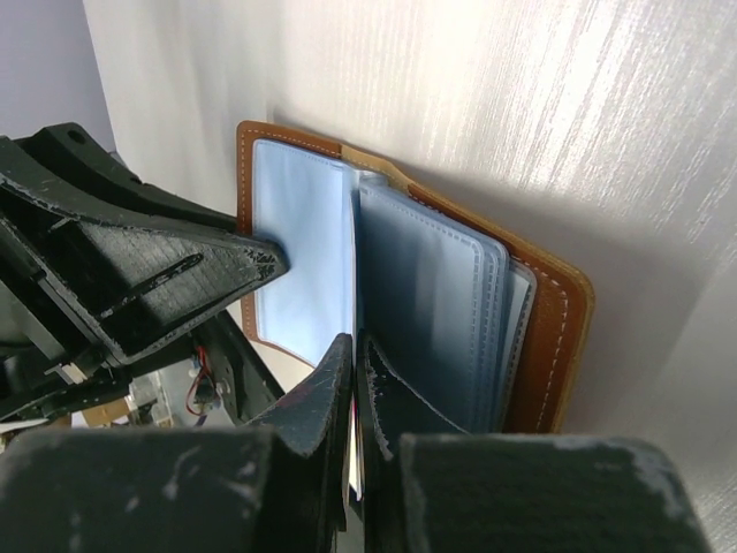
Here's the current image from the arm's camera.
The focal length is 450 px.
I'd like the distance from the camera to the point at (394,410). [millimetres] 85 mm.
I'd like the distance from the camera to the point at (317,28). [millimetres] 146 mm.
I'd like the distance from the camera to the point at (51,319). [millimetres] 182 mm.
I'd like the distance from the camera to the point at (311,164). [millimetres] 157 mm.
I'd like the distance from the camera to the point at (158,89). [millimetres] 319 mm.
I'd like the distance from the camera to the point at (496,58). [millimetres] 97 mm.
